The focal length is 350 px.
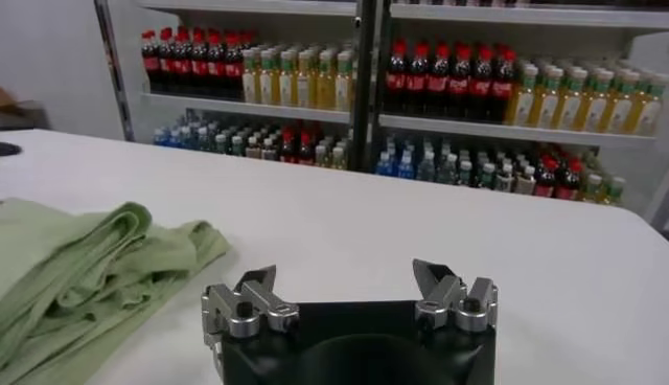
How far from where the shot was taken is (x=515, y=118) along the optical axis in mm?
1183

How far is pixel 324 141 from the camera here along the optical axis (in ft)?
4.714

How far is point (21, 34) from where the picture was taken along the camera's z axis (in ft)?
7.091

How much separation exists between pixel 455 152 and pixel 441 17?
547mm

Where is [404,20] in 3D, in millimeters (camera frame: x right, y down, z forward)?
(267, -710, 1368)

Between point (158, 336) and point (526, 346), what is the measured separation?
1.084 ft

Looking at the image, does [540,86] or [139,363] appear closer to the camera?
[139,363]

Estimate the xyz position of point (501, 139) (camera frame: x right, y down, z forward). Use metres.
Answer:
(0.687, -0.247, 1.435)

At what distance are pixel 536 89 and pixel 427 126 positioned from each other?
37.4cm

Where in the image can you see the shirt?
[85,274]

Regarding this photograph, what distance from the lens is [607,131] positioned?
1.140 meters

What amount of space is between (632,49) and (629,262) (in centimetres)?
134.7

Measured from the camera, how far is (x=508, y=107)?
1193mm

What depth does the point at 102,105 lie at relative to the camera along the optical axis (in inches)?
89.40

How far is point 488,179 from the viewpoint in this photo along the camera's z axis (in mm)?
1266

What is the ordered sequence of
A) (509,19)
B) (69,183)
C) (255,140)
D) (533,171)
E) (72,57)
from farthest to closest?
(72,57) > (255,140) > (533,171) > (509,19) > (69,183)

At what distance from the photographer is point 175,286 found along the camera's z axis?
1.155 feet

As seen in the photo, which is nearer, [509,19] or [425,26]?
[509,19]
